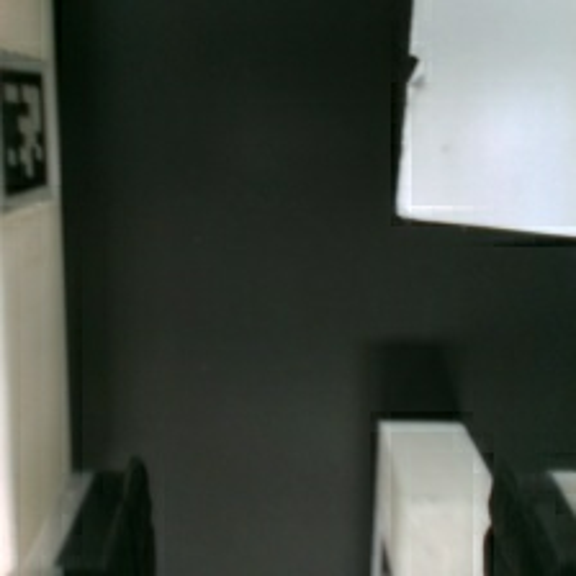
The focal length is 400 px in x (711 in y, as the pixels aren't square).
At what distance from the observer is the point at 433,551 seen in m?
0.120

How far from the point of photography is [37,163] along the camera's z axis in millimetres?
125

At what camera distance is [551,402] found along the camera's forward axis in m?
0.149

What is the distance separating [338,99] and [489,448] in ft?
0.299

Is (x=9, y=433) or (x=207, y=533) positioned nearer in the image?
(x=9, y=433)

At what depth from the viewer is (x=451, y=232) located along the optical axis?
0.460 ft

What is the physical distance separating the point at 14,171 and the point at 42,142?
14mm

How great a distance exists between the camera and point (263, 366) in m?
0.146

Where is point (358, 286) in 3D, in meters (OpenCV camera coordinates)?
(0.023, 0.001, 0.142)

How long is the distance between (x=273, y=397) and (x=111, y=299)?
0.060 metres

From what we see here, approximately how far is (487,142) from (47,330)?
14.9 cm

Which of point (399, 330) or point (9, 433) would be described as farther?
point (399, 330)

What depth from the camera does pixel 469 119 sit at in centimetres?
13.5

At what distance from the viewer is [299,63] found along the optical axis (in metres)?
0.133

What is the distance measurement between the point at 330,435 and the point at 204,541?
53 mm

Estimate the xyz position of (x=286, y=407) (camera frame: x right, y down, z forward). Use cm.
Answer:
(-0.2, 2.5, 14.8)

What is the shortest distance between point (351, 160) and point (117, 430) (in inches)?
3.93

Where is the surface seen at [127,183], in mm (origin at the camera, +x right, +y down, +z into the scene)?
(-55, -19, 137)

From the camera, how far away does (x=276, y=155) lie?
0.448 ft

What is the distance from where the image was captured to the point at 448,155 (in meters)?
0.136

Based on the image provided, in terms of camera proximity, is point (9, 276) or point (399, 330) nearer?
point (9, 276)
